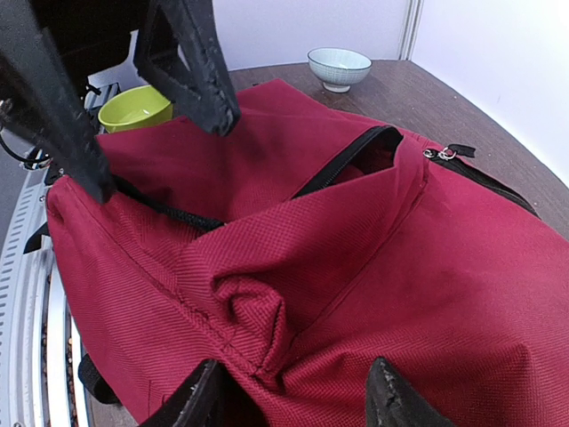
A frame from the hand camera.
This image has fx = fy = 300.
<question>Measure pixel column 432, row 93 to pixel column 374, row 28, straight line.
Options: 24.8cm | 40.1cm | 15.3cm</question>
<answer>24.8cm</answer>
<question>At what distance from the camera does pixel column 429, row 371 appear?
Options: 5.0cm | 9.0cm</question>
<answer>9.0cm</answer>
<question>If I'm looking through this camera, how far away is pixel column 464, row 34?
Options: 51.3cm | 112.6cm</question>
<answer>51.3cm</answer>
